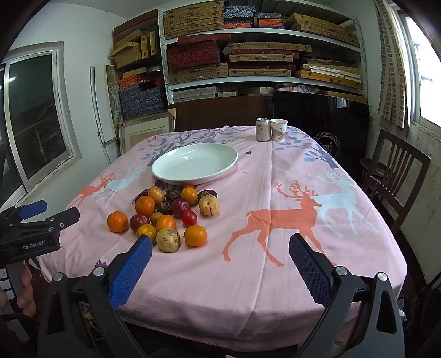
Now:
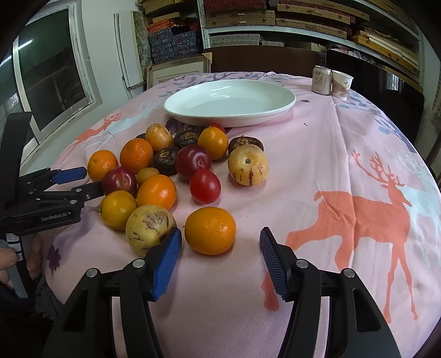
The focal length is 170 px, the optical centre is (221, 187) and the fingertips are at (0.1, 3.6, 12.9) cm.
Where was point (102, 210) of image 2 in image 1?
[138, 235]
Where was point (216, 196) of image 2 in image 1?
[195, 222]
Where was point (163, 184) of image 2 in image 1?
[169, 219]
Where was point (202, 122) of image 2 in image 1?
[180, 183]
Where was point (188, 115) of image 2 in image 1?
[171, 179]
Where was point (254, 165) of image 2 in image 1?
[211, 205]
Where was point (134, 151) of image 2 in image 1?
[145, 204]
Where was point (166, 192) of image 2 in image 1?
[171, 223]
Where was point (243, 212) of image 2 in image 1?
[209, 227]
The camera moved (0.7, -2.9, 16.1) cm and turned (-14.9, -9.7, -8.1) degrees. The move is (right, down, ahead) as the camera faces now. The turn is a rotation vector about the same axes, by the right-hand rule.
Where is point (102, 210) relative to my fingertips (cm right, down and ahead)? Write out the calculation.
Match in image 1: (138, 235)
Lens distortion: too large to triangulate
Depth ≈ 12.3 cm
Right of the camera ≈ -10.6 cm
Down from the camera ≈ 2.0 cm
From the fingertips = (right, down, depth) − fingertips = (-10.6, 2.0, 12.3) − (0.1, 3.6, 12.9) = (-10.7, -1.6, -0.6) cm
Is that point where the fingertips would close? no
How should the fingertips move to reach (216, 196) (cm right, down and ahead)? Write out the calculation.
Match in image 1: (195, 222)
Lens distortion: small
Without the rotation = (195, 222) rotated by (14.9, 9.7, 8.1) degrees = (223, 175)
Parallax in y = 175 − 196 = -21 px
Pixels from centre = 175 − 187 = -12 px
Depth = (focal length × move down − pixels from centre × move ahead) ÷ parallax = (170 × (-2.9) − (-12) × 16.1) ÷ (-21) = (-493 − (-193.2)) ÷ (-21) = -299.8 ÷ (-21) = 14.3 cm
Right of the camera = (x − centre x) × depth ÷ focal length = (216 − 221) × 14.3 ÷ 170 = -0.4 cm
Down from the camera = (y − centre y) × depth ÷ focal length = (196 − 187) × 14.3 ÷ 170 = 0.8 cm
From the fingertips = (right, down, depth) − fingertips = (-0.4, 0.8, 14.3) − (0.1, 3.6, 12.9) = (-0.5, -2.8, 1.4) cm
Is that point where the fingertips would close? no
